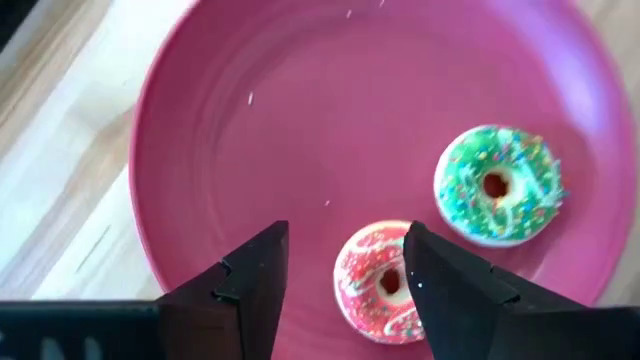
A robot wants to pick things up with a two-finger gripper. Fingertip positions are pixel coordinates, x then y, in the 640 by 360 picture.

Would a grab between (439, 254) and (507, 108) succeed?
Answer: Yes

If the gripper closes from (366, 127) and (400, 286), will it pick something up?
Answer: No

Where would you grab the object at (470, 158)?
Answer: [[469, 107], [506, 268]]

